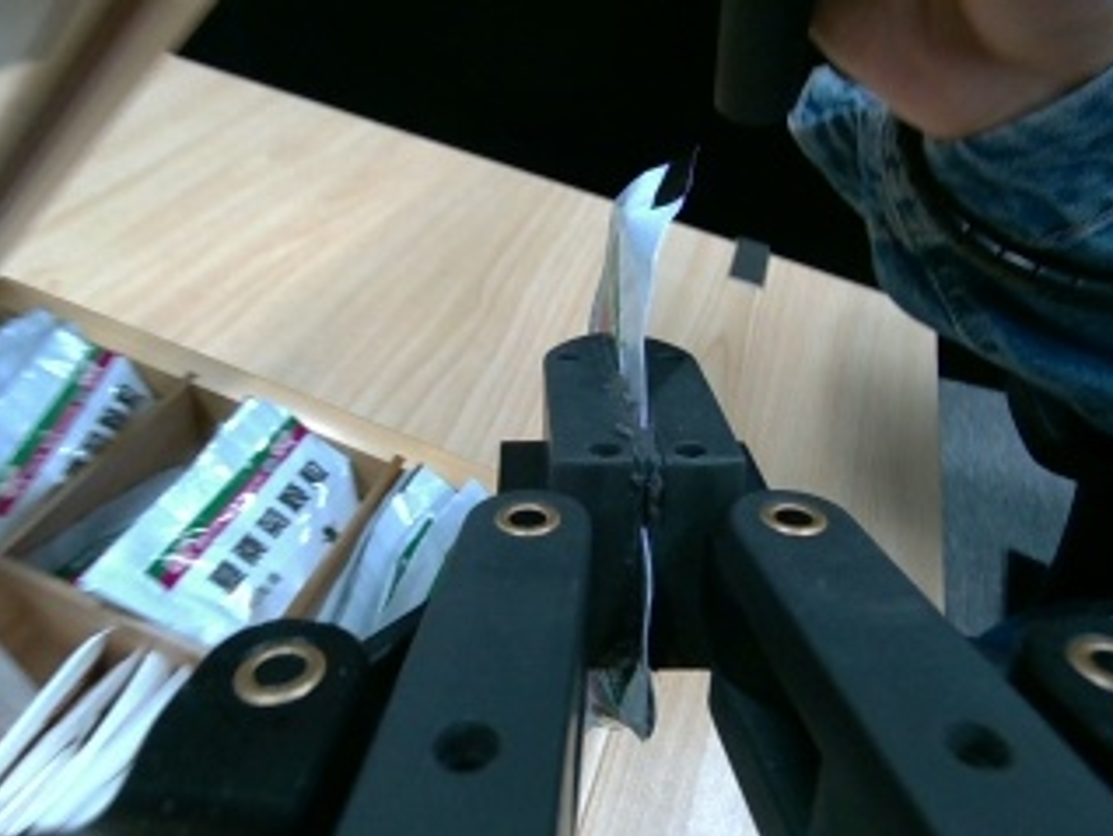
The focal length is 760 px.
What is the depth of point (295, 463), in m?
0.21
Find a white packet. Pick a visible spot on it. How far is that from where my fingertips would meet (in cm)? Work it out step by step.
Where the fingertips would meet: pixel (593, 387), depth ≈ 10.8 cm
White packet: pixel (211, 561), depth ≈ 18.9 cm
Ahead = object depth − fingertip depth = 18.9 − 10.8 = 8.1 cm
Right of the fingertips ≈ -9.2 cm
Down from the fingertips ≈ 4.0 cm
Distance = √(ahead² + right² + down²) = √(8.1² + (-9.2)² + 4.0²) = 12.9 cm
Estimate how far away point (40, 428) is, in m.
0.20
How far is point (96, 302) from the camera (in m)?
0.35
